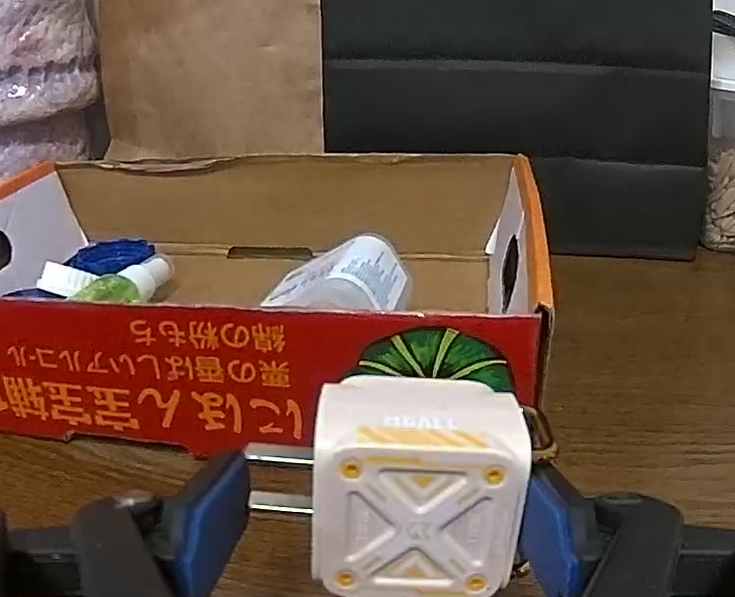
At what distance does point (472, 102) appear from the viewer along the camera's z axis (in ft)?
1.502

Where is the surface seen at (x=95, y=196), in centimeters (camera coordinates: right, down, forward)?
(-19.5, -7.2, 49.3)

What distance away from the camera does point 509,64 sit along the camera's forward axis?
0.444 m

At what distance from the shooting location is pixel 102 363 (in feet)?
0.881

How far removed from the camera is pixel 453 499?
0.128 m

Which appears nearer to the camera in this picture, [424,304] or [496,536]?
[496,536]

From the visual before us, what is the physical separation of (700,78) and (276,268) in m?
0.302

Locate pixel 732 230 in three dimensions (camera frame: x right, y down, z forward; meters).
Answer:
(0.254, -0.047, 0.461)

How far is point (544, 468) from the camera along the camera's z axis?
0.429 ft

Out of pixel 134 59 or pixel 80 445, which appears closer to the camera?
pixel 80 445

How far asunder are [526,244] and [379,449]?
206 mm

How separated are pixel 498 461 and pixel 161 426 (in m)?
0.187

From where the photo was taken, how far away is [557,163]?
45.9 centimetres

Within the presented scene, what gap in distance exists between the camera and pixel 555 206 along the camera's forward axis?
47.0 centimetres

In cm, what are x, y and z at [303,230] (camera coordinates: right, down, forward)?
(-4.2, -4.5, 47.9)

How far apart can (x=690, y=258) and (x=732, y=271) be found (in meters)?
0.031

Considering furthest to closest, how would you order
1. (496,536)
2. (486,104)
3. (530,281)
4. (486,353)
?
(486,104) → (530,281) → (486,353) → (496,536)

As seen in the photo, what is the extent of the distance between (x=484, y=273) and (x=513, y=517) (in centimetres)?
32.9

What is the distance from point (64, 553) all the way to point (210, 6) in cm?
50.4

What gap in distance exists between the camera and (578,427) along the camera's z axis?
0.973ft

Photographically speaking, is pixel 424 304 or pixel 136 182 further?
pixel 136 182

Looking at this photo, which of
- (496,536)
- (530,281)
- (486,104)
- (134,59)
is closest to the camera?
(496,536)

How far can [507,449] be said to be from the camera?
0.126 meters
